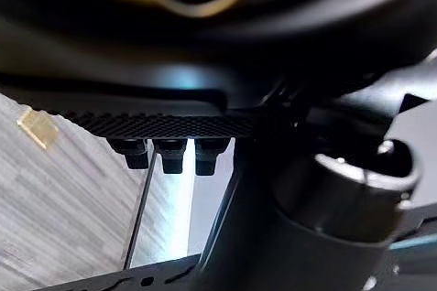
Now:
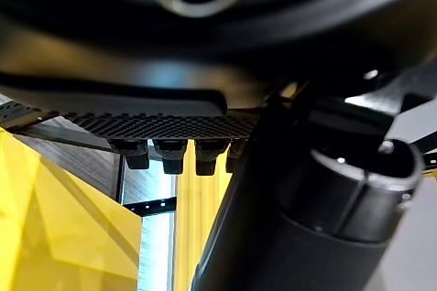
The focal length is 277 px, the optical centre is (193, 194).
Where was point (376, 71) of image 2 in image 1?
on the gripper
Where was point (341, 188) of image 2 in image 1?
on the gripper
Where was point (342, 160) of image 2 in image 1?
on the gripper
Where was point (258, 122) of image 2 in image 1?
on the gripper
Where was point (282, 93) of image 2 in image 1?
on the gripper
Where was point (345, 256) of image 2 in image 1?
on the gripper
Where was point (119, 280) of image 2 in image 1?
out of view
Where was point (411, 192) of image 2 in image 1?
on the gripper
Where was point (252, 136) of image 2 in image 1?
on the gripper
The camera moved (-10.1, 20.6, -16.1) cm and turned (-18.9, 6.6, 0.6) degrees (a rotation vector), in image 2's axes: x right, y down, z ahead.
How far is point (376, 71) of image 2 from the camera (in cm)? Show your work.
In image 1: it moves with the camera, so can't triangulate
Estimated depth ≈ 5.1 cm
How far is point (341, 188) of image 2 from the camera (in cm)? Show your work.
In image 1: it moves with the camera, so can't triangulate
Estimated depth ≈ 5.8 cm
